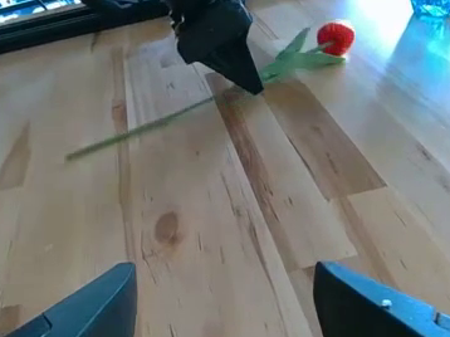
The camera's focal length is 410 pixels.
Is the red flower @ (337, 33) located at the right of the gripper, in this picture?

yes

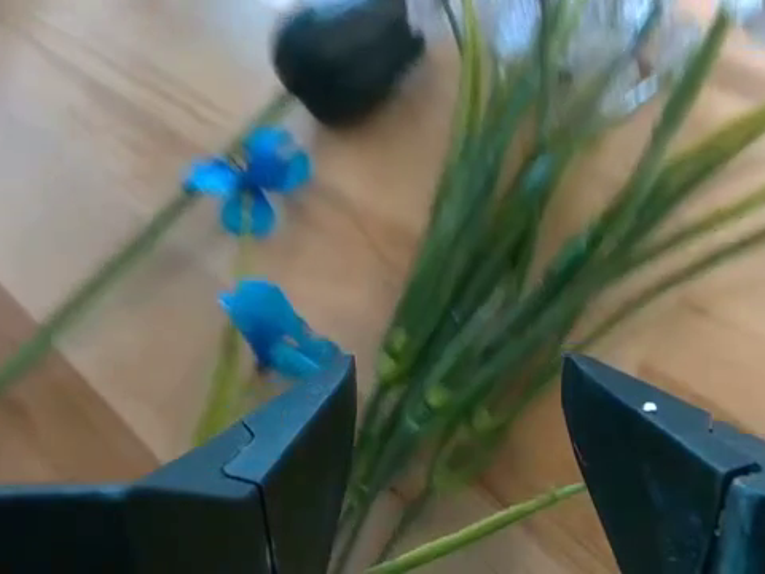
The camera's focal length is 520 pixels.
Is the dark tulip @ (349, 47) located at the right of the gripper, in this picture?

no

